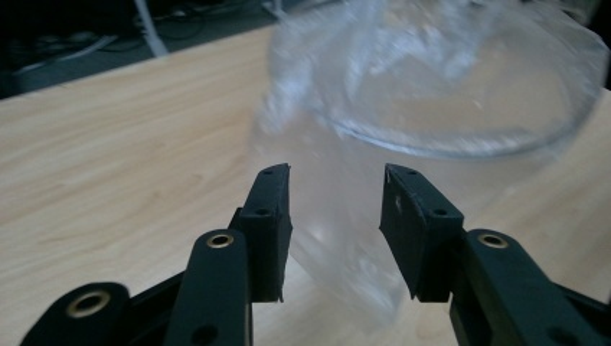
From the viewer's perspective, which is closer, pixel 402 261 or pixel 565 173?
pixel 402 261

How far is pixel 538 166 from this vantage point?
0.327 m

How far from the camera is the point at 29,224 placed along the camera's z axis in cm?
27.3

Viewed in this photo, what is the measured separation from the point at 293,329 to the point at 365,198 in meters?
0.131

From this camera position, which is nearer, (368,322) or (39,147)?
(368,322)

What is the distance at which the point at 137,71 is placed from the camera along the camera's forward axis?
16.64 inches

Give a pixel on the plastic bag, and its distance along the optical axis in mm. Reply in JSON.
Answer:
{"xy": [346, 238], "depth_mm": 269}

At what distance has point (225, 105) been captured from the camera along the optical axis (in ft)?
1.245

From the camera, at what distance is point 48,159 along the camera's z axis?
321 mm

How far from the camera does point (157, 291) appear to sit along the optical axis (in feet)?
0.203

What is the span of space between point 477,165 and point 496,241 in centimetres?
29.4

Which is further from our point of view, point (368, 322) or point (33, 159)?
point (33, 159)

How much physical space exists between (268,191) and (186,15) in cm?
220.3

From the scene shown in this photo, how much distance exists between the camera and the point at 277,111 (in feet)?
1.210

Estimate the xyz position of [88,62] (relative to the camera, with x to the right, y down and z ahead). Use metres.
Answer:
(-1.104, -0.563, 1.576)

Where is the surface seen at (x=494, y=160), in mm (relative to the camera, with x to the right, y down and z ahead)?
(201, -14, 330)

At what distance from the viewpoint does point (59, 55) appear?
5.288 feet

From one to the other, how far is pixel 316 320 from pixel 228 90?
0.295 meters
